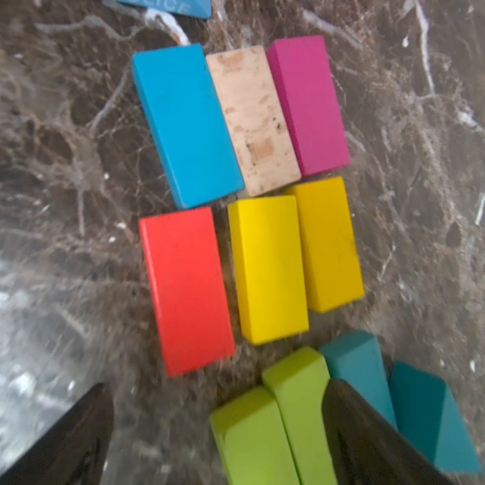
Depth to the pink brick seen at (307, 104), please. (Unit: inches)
5.2 in
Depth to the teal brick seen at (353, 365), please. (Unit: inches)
5.4 in
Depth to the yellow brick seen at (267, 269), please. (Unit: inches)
4.9 in
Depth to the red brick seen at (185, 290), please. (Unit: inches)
4.4 in
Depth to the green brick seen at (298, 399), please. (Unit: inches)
5.0 in
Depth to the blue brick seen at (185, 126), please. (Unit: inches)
4.4 in
